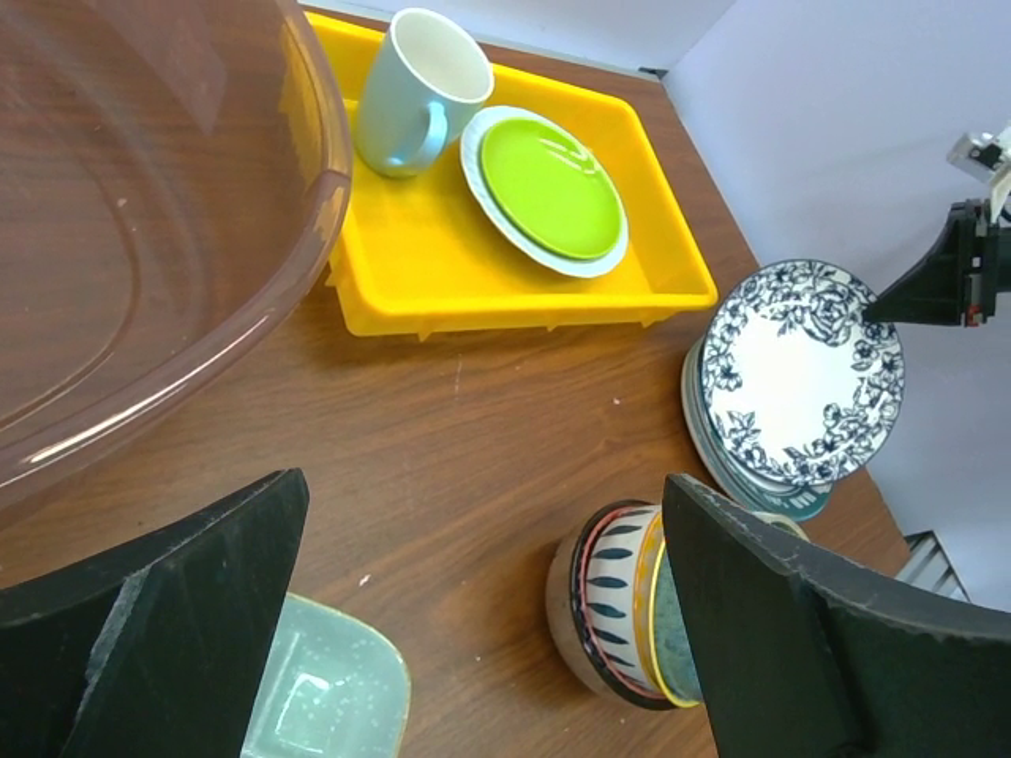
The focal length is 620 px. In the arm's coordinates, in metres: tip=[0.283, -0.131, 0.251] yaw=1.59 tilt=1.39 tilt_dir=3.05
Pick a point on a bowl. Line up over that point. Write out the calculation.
Bowl: pixel (177, 169)
Spot straight below the gripper: (263, 618)
Gap right in the image ≈ -0.108 m
Gap up in the image ≈ 0.268 m
Image right, in the arm's axes = (cos(yaw), sin(yaw)) = (cos(1.59), sin(1.59)) = (-0.019, 1.000)
Image up, in the arm's axes = (-sin(yaw), cos(yaw)) = (-1.000, -0.019)
Move = gap right · image right + gap up · image up = -0.108 · (-0.019, 1.000) + 0.268 · (-1.000, -0.019) = (-0.266, -0.113) m
Target = tip + move = (0.283, -0.131) + (-0.266, -0.113) = (0.017, -0.244) m
Distance to move = √((-0.266)² + (-0.113)²) = 0.289 m
Already lined up (within 0.02 m)? 0.289 ≥ 0.02, so no
